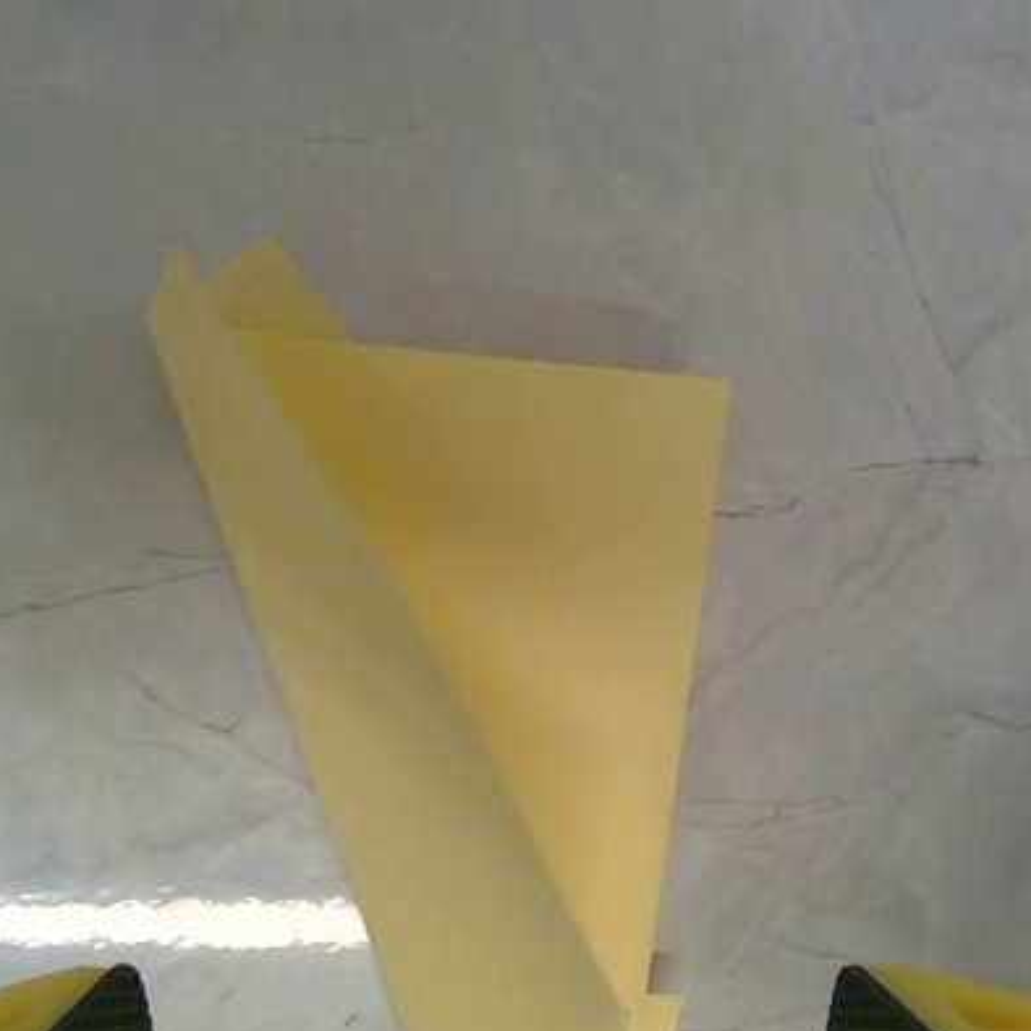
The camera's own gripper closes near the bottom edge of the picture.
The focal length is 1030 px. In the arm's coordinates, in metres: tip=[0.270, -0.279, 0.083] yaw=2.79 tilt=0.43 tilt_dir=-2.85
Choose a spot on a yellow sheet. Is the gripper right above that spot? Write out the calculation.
Yellow sheet: at (467, 537)
Where the gripper would land: (334, 790)
Offset right in the image: about 0.020 m
Offset up in the image: about 0.036 m
Image right, in the arm's axes = (cos(yaw), sin(yaw)) = (cos(2.79), sin(2.79)) = (-0.939, 0.344)
Image up, in the arm's axes = (-sin(yaw), cos(yaw)) = (-0.344, -0.939)
Move = offset right * image right + offset up * image up = 0.020 * (-0.939, 0.344) + 0.036 * (-0.344, -0.939) = (-0.031, -0.027) m
Target = tip + move = (0.270, -0.279) + (-0.031, -0.027) = (0.239, -0.306) m
Distance to move = sqrt((-0.031)^2 + (-0.027)^2) = 0.041 m
Lined up (within 0.02 m)? 0.041 >= 0.02, so no
